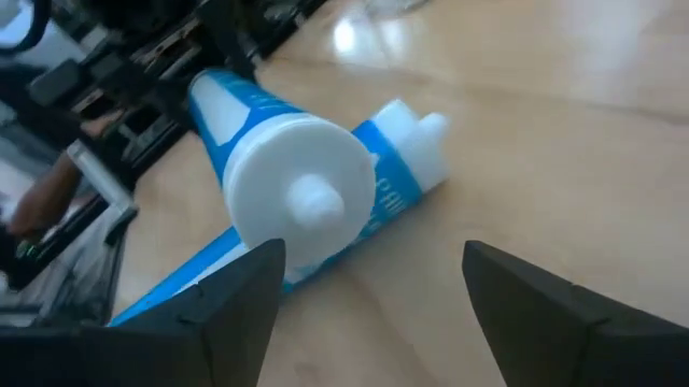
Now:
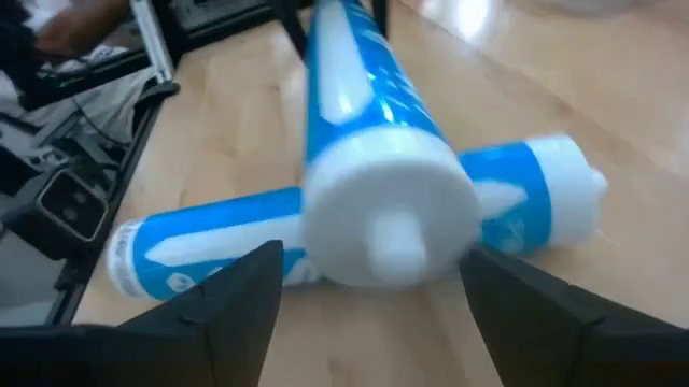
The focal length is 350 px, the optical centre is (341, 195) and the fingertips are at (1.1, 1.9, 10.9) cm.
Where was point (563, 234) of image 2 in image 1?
[424, 177]
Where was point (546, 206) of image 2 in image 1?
[397, 161]
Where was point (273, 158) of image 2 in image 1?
[220, 223]
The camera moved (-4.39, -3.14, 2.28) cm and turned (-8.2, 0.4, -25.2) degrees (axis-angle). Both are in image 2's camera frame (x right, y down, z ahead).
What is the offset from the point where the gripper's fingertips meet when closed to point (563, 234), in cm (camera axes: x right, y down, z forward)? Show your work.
In image 1: (424, 177)
Lens distortion: small
With the camera's turn undone = (424, 177) rotated by (8.2, -0.4, 25.2) degrees = (433, 165)
Parallax in x = 433 − 563 = -130 px
Pixels from centre = 433 − 341 = 92 px
Depth = (focal length × move right − pixels from centre × move ahead) / parallax = (350 × (-4.39) − 92 × 2.28) / (-130) = (-1536.5 − 209.76) / (-130) = -1746.26 / (-130) = 13.4 cm
Right of the camera ≈ 8.6 cm
Down from the camera ≈ 1.6 cm
From the fingertips = (right, down, depth) − fingertips = (8.6, 1.6, 13.4) − (1.1, 1.9, 10.9) = (7.5, -0.3, 2.5) cm
Would closing now pinch that exact spot? no
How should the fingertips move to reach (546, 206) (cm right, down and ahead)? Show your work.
In image 1: (397, 161)
Lens distortion: small
With the camera's turn undone = (397, 161) rotated by (8.2, -0.4, 25.2) degrees = (416, 138)
Parallax in x = 416 − 546 = -130 px
Pixels from centre = 416 − 341 = 75 px
Depth = (focal length × move right − pixels from centre × move ahead) / parallax = (350 × (-4.39) − 75 × 2.28) / (-130) = (-1536.5 − 171) / (-130) = -1707.5 / (-130) = 13.1 cm
Right of the camera = (x − centre x) × depth / focal length = (546 − 341) × 13.1 / 350 = 7.7 cm
Down from the camera = (y − centre y) × depth / focal length = (206 − 195) × 13.1 / 350 = 0.4 cm
From the fingertips = (right, down, depth) − fingertips = (7.7, 0.4, 13.1) − (1.1, 1.9, 10.9) = (6.6, -1.5, 2.2) cm
Would closing now pinch that exact spot? no
